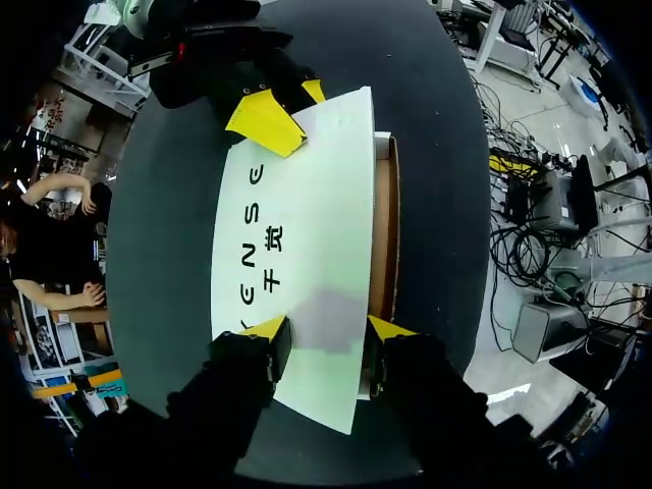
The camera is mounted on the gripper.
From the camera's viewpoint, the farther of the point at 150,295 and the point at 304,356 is the point at 150,295.
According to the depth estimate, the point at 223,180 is 16.3 centimetres from the camera.
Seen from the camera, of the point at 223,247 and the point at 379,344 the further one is the point at 223,247.
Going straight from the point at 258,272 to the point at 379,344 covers 7.8 centimetres.
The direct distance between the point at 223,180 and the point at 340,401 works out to 18.0 centimetres.
